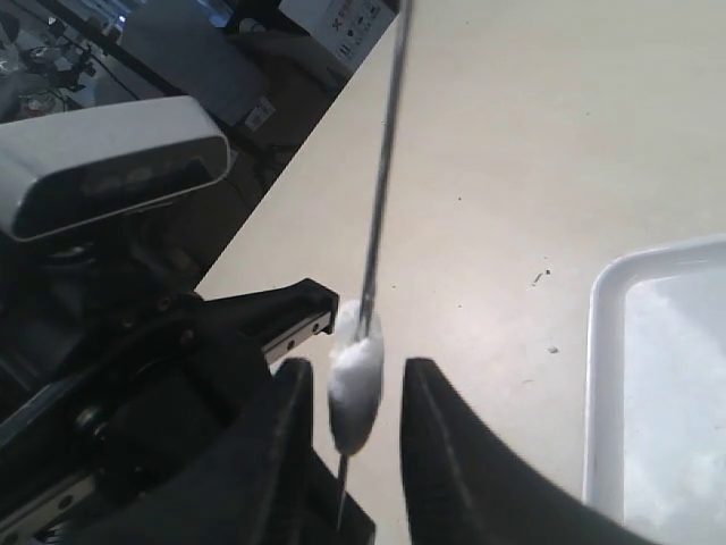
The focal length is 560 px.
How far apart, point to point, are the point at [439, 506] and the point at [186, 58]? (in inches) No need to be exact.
81 inches
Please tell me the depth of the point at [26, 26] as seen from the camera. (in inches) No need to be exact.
82 inches
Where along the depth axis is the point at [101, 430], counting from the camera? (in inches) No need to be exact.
6 inches
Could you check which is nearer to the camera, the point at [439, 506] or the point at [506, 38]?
the point at [439, 506]
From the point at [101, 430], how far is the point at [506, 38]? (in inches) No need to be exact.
24 inches
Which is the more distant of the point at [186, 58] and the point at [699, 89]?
the point at [186, 58]
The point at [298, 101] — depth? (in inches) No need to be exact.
78 inches
